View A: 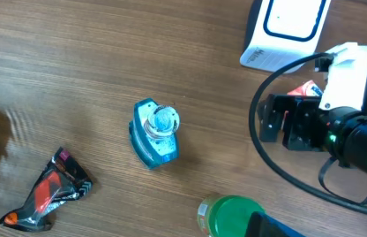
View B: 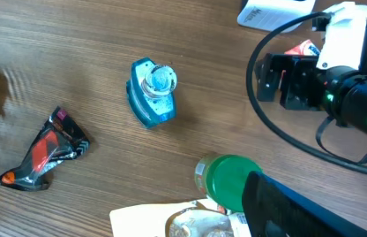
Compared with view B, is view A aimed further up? Yes
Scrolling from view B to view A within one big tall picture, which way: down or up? Up
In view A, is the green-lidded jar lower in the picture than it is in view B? Yes
